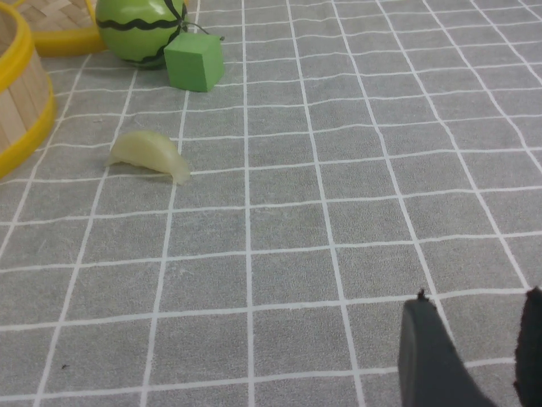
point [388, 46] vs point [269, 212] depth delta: 16.1 cm.
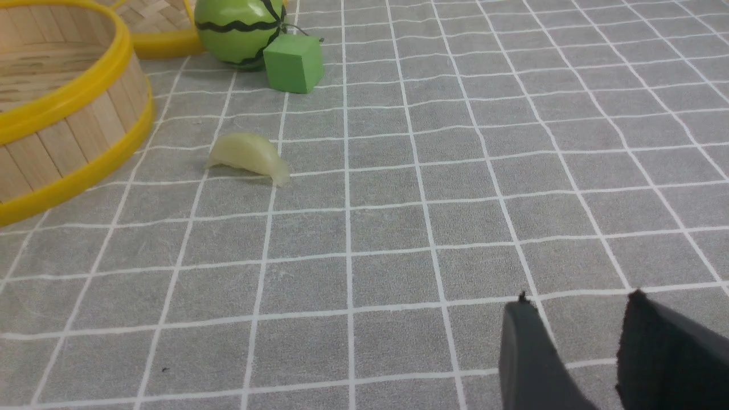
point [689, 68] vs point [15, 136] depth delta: 13.1 cm.
